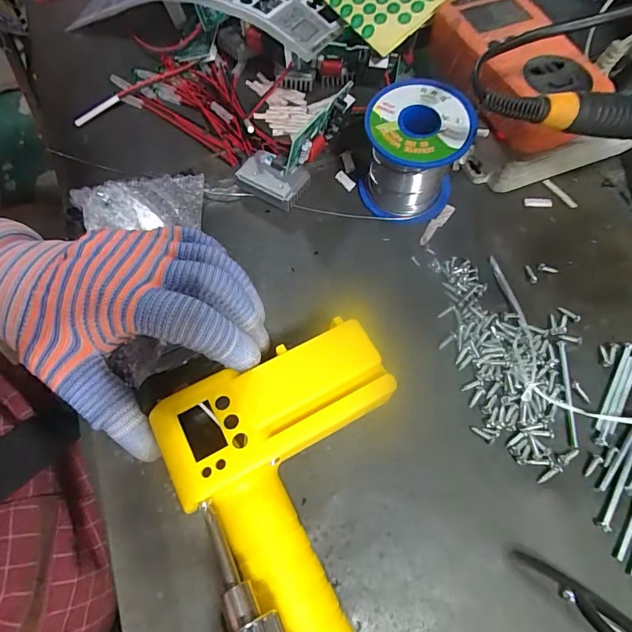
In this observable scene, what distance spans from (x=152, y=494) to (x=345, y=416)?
115mm

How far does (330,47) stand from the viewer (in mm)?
309

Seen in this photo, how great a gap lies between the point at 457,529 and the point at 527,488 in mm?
46

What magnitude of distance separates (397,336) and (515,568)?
137mm

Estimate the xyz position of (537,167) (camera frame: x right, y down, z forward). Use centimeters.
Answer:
(15.6, -10.5, 29.1)

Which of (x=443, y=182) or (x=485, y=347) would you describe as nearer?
(x=485, y=347)

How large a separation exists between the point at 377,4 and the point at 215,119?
0.15 metres

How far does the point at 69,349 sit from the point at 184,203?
13.6 centimetres

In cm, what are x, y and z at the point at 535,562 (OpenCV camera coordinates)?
(11.4, 12.8, 21.4)

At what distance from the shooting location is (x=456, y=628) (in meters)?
0.20

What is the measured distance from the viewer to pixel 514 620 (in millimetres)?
204

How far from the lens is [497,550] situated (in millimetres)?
215

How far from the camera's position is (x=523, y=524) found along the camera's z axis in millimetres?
220

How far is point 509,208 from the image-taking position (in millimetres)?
307

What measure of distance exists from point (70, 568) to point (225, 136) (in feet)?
1.05

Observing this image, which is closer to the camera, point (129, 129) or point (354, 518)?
point (354, 518)

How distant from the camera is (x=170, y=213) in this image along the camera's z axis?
0.28m

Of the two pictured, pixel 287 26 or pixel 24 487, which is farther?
pixel 287 26

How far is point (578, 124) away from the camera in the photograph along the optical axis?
20.0 centimetres

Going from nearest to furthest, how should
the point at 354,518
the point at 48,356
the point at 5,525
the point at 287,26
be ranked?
the point at 48,356 → the point at 354,518 → the point at 5,525 → the point at 287,26

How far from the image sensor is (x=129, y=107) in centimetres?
33.6

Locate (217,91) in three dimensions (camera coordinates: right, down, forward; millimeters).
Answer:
(-81, -185, 341)

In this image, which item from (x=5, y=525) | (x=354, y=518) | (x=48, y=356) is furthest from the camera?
(x=5, y=525)
